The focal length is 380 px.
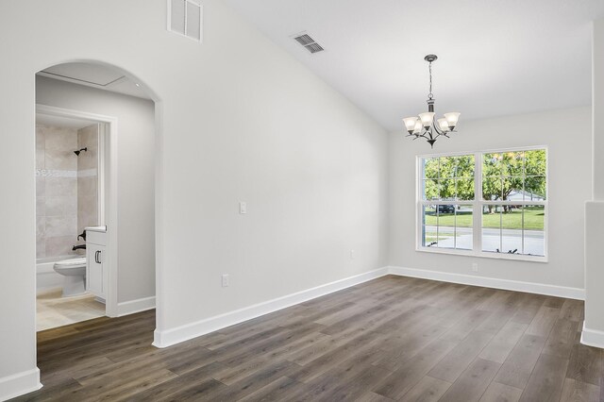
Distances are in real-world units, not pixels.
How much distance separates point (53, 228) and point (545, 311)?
7.47 metres

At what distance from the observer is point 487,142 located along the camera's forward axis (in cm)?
562

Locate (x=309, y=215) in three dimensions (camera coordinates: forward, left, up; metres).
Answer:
(4.93, -0.09, -0.19)

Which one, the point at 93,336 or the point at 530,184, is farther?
the point at 530,184

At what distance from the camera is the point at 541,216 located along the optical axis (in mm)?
5246

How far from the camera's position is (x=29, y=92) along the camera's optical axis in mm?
2535

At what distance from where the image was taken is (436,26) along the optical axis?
12.4ft

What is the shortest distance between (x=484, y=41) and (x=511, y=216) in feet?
8.87

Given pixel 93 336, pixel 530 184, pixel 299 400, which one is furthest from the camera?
pixel 530 184

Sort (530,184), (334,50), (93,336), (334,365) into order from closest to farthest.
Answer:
(334,365) → (93,336) → (334,50) → (530,184)

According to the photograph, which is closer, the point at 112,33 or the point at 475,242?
the point at 112,33

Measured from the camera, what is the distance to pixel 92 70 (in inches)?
143

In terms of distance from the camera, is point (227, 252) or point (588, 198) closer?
point (227, 252)

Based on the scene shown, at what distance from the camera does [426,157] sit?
6293mm

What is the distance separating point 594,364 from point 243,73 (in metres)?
4.10

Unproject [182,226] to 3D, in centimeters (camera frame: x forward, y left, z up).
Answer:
(348, 110, -24)

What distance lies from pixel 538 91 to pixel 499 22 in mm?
1572

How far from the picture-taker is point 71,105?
4.03 metres

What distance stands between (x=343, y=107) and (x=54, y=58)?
3.75 metres

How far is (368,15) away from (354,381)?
10.9 ft

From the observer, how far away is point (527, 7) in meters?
3.36

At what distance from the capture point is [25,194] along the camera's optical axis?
2.52 meters

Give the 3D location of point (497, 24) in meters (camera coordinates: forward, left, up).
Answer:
(3.61, -1.87, 1.69)
